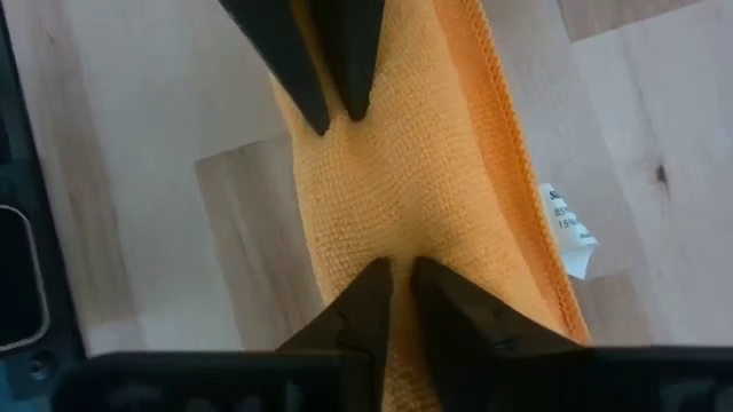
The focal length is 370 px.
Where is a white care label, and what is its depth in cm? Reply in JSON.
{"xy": [576, 240], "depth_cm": 10.0}
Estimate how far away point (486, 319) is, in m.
0.067
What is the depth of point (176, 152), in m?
0.106
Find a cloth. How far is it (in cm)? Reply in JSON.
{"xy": [416, 183], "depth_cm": 9.9}
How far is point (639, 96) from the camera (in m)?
0.099
